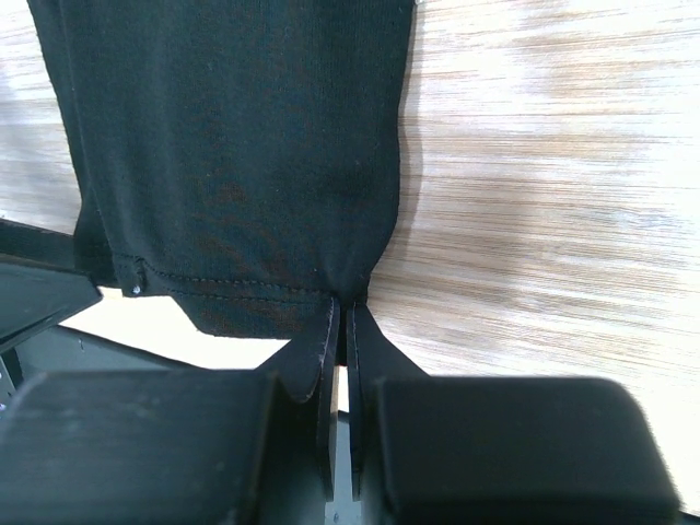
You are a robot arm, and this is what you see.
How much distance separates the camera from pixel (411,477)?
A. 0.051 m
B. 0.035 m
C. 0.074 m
B
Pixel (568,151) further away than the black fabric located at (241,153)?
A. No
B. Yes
A
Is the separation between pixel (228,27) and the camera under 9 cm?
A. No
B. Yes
A
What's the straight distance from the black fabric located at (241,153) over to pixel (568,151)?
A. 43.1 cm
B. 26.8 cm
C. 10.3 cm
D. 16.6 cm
C
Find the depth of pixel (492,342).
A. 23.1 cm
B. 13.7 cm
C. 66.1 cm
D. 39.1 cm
B
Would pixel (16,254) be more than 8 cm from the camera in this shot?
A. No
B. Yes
B
